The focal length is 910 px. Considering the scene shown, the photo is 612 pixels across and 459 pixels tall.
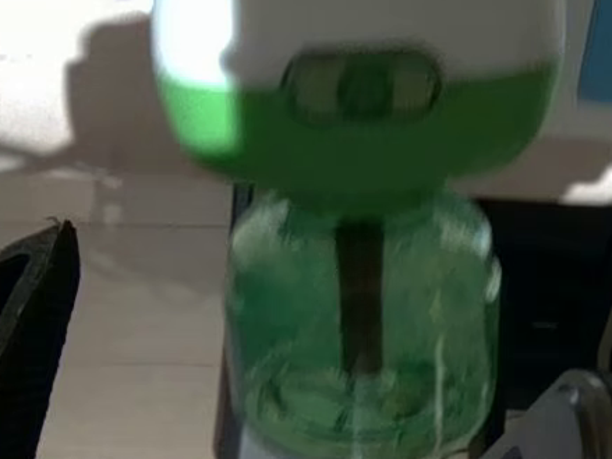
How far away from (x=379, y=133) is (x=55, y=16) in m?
0.128

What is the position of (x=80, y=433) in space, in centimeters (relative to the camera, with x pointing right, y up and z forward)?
(-32.5, -29.4, 128.6)

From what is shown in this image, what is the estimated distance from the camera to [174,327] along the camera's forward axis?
1171 mm

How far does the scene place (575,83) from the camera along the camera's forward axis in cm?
18.8

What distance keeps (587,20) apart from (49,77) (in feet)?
0.408

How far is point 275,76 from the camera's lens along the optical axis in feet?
0.358

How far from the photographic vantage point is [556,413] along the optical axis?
499 millimetres

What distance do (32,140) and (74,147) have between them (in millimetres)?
11

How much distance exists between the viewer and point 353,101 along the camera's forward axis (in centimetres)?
11.1

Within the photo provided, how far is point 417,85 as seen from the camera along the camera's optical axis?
0.110 m

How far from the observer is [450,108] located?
112mm

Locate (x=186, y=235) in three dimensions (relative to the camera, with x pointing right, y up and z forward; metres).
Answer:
(-0.143, -0.008, 1.091)

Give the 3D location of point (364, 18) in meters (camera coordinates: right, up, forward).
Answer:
(0.007, 0.024, 0.107)

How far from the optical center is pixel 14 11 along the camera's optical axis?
0.215m

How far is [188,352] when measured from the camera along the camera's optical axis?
119.4 cm

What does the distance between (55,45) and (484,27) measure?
0.137 metres
